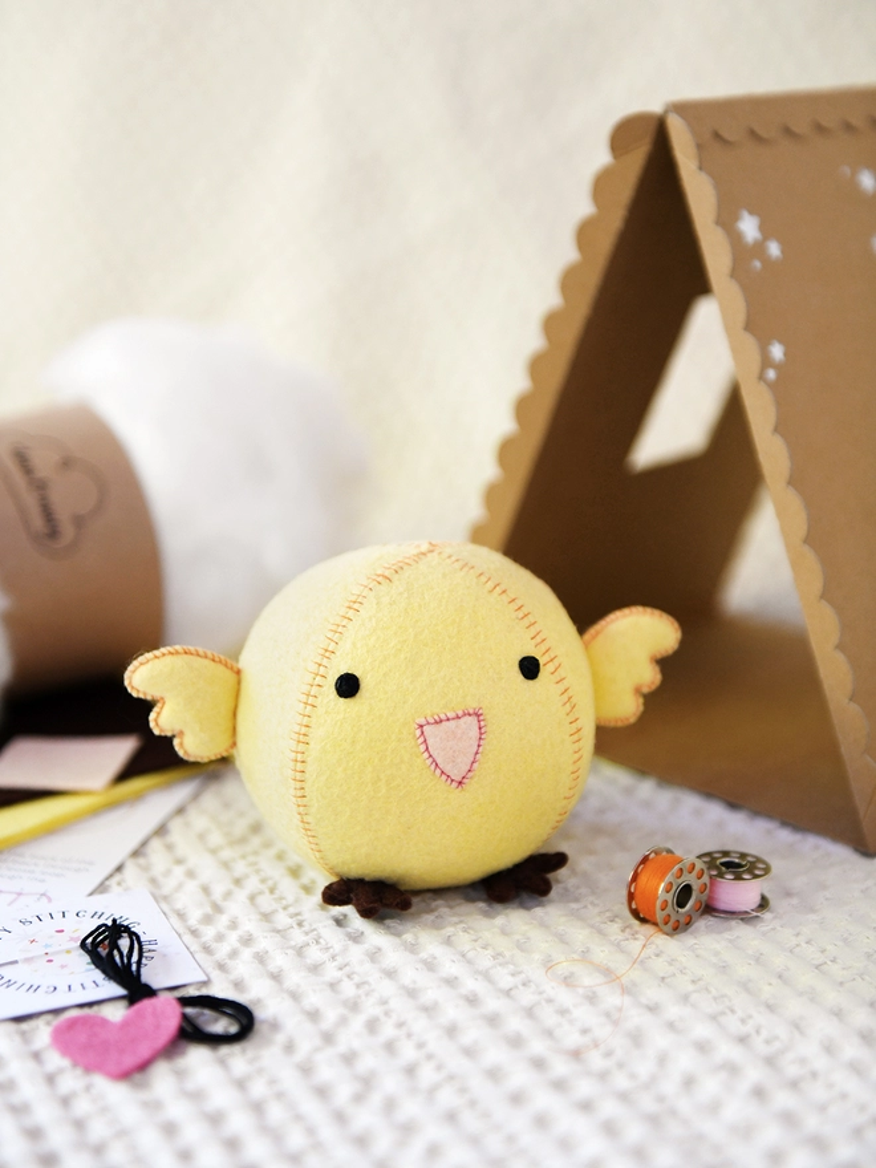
1. How far is the black embroidery thread seen at <128, 972> from me, looking through this camera?
41.3 cm
2. Can you tell how far the pink felt heart seen at <120, 1037> is from the camera?
39.3 cm
3. How far away does the yellow felt chick toy seen at <412, 714> sit from the point where this was shot?
42.3 cm
4. How far does the camera sit from point <227, 580>?
58.5 cm
